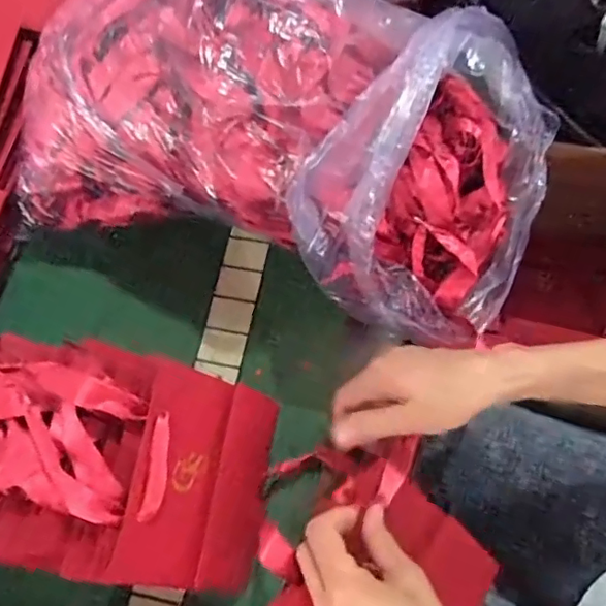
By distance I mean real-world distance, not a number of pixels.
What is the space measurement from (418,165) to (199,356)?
24.6cm

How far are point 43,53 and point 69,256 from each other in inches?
7.24

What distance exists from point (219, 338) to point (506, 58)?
1.116 feet

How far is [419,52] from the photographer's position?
407 millimetres

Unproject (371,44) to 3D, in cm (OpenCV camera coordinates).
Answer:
(5.2, -19.7, 43.9)

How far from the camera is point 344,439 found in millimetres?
430

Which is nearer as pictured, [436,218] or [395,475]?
[395,475]

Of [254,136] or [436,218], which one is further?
[436,218]

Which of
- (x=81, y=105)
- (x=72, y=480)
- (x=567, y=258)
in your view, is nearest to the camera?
(x=72, y=480)

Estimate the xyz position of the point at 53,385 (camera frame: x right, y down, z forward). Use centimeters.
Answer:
(-16.2, 5.3, 37.5)

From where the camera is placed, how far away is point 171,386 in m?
0.41

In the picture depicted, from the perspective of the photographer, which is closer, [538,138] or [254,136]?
[254,136]

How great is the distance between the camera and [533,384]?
39.5 cm

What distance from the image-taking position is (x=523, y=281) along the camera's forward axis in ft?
2.93

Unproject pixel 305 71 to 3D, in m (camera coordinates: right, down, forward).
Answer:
(0.001, -0.162, 0.402)

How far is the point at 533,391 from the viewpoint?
0.40 metres

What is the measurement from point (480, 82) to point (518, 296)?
0.49 meters

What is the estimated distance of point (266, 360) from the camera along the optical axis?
0.51 metres

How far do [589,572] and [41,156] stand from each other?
588 millimetres

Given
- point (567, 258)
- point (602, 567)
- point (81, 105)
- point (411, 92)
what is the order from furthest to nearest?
point (567, 258) > point (602, 567) > point (81, 105) > point (411, 92)

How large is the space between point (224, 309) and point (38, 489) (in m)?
0.22

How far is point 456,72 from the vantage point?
0.46 meters

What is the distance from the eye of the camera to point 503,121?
0.50 m
